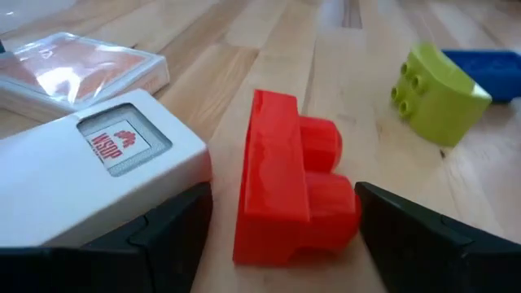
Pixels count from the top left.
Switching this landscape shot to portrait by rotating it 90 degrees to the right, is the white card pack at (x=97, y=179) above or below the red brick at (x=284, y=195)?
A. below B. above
B.
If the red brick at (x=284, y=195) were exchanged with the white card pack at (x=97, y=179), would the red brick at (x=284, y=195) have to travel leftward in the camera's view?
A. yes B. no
A.
